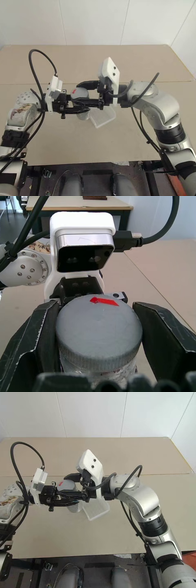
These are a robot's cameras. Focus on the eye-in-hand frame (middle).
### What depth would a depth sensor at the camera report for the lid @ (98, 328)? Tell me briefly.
The lid @ (98, 328) sits 8.4 centimetres from the camera.

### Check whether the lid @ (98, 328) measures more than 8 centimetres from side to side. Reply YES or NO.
NO

